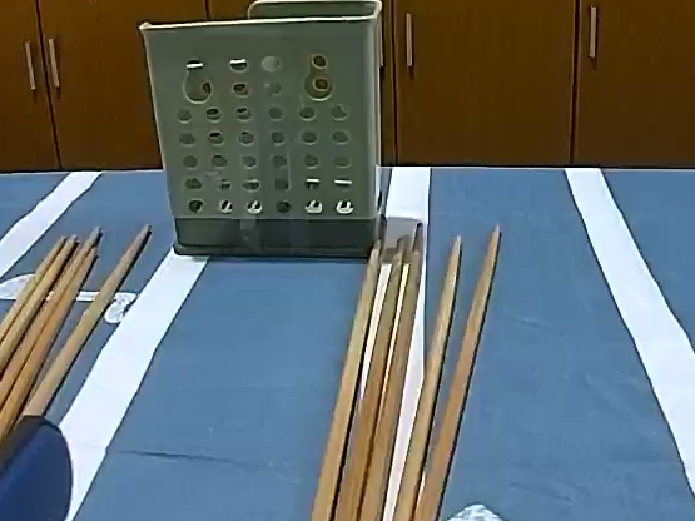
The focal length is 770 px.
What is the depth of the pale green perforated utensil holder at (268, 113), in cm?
45.4
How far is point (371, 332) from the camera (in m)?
0.39
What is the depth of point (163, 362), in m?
0.36
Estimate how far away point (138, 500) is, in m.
0.27
